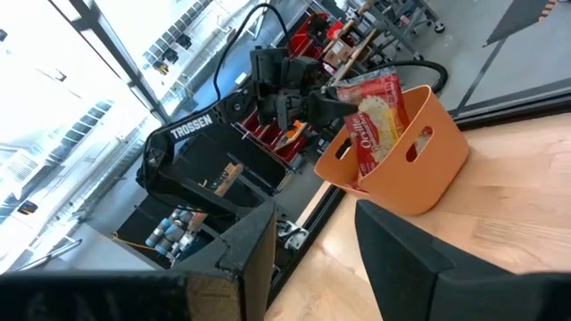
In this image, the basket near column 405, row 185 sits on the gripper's right.
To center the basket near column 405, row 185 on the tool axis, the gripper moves 15.5 cm right and 11.7 cm down.
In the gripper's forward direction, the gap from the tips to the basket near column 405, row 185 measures 27.0 cm.
